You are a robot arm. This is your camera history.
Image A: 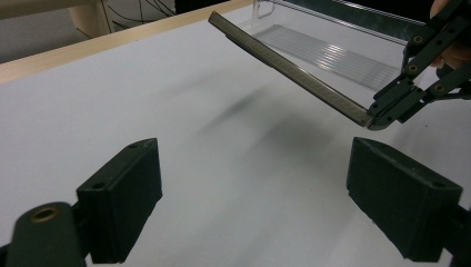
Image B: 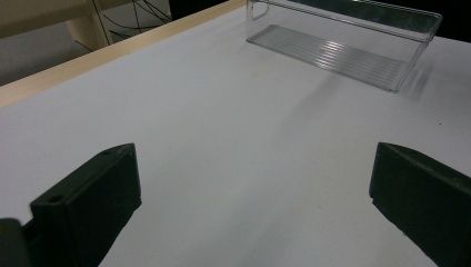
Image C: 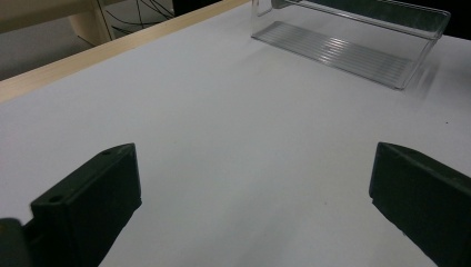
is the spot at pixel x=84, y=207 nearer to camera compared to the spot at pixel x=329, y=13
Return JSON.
{"result": true}

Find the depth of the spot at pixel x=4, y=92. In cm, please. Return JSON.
{"result_cm": 32.6}

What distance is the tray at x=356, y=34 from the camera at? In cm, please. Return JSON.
{"result_cm": 33.3}

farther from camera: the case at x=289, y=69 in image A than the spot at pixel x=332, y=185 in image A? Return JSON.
{"result": false}

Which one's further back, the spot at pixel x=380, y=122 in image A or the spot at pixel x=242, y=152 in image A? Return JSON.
{"result": "spot at pixel x=242, y=152 in image A"}

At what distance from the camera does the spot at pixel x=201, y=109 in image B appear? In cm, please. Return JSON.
{"result_cm": 29.6}

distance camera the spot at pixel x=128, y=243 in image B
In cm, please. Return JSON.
{"result_cm": 18.2}

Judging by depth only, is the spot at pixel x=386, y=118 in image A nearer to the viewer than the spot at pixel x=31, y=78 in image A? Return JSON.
{"result": true}

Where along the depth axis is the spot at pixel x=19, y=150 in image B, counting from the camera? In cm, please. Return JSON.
{"result_cm": 24.4}

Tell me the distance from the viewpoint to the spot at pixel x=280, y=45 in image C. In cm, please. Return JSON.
{"result_cm": 39.9}

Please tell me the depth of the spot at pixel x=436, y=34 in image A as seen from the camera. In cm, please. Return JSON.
{"result_cm": 17.3}

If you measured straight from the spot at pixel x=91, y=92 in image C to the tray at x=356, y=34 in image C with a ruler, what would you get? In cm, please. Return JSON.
{"result_cm": 36.5}

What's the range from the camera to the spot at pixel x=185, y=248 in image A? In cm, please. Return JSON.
{"result_cm": 17.8}

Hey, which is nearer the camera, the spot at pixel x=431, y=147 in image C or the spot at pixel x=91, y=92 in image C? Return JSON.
{"result": "spot at pixel x=431, y=147 in image C"}

